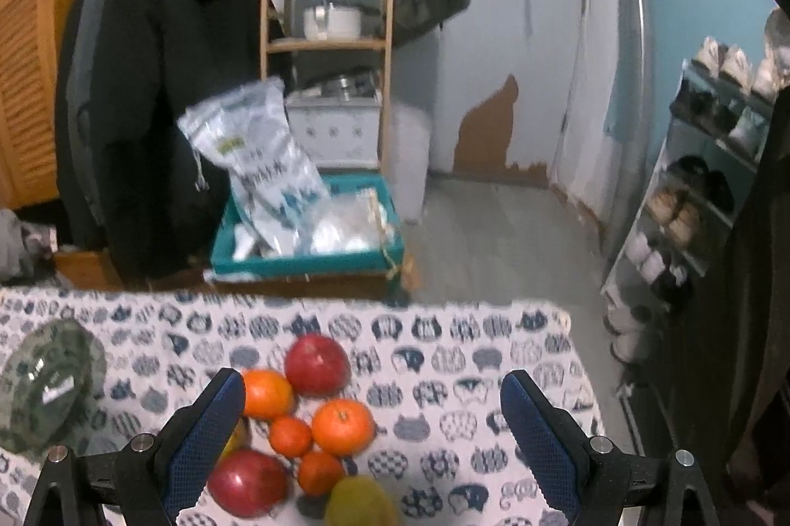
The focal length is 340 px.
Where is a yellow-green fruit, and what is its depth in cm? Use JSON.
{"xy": [362, 521], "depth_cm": 22.0}
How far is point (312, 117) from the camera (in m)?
0.691
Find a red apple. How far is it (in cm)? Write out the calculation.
Location: (317, 364)
Endpoints: (284, 365), (349, 365)
Apparent span = 349 - 284 = 65 px
Real span ≈ 6.9 cm
Distance from the camera = focal length · real span / apparent span = 340 · 6.9 / 65 = 36.1 cm
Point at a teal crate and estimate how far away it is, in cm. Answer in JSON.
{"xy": [274, 268], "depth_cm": 56.7}
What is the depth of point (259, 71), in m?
0.655
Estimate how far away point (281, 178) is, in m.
0.642
